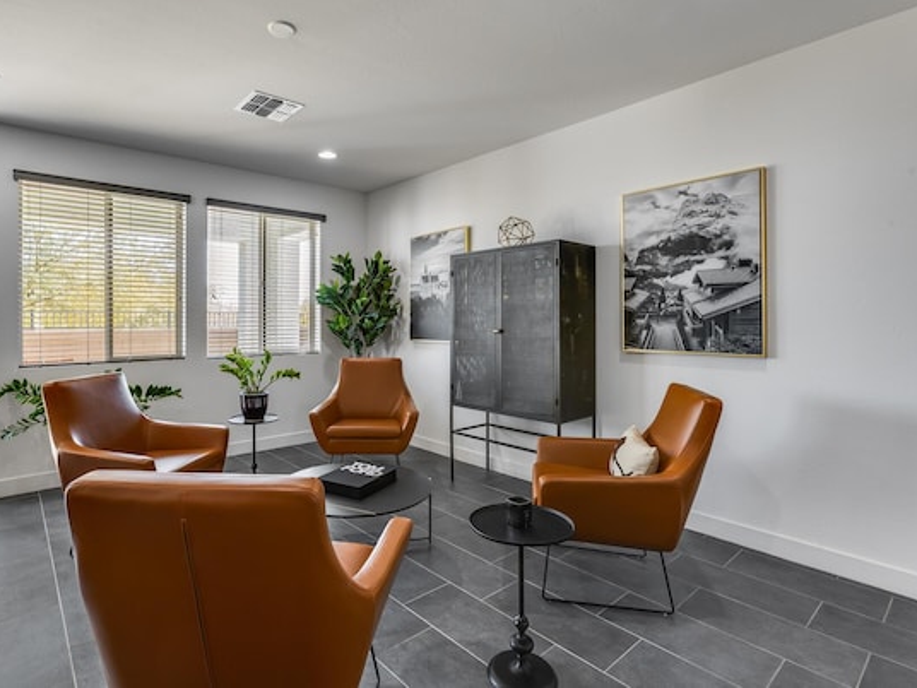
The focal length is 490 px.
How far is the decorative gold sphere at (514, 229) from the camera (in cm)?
413.7
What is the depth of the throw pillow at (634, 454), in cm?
255.1
